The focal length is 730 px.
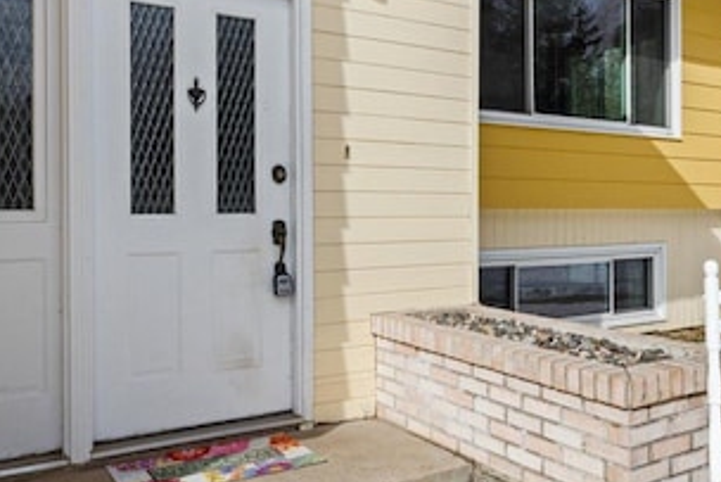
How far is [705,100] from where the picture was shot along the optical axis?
6.35 metres

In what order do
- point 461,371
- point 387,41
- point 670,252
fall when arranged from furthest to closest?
point 670,252
point 387,41
point 461,371

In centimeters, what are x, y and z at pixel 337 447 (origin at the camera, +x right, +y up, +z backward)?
(-8, -86, -313)

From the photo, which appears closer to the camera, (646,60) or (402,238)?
(402,238)

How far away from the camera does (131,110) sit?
10.4ft

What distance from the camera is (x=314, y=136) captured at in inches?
136

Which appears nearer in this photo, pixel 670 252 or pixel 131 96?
pixel 131 96

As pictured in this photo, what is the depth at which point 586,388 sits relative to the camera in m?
2.35

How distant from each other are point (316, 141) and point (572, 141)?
2.75 metres

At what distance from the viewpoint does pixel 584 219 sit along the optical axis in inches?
230

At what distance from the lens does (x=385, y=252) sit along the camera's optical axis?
369cm

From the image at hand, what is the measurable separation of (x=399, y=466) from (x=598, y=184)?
3.54m

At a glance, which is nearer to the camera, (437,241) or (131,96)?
(131,96)

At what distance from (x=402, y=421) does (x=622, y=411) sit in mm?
1357

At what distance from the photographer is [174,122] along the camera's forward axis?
3238 mm

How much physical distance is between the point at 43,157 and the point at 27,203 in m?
0.18

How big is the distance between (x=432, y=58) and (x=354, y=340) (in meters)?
1.52

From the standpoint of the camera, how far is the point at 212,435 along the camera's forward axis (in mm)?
3248

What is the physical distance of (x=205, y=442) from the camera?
3.19m

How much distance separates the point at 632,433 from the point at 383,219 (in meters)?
1.77

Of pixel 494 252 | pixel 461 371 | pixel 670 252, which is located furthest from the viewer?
pixel 670 252

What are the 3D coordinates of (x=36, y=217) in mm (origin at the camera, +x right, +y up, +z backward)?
(-1225, 98, -2999)

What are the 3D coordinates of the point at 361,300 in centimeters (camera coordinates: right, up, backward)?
(2, -29, -362)
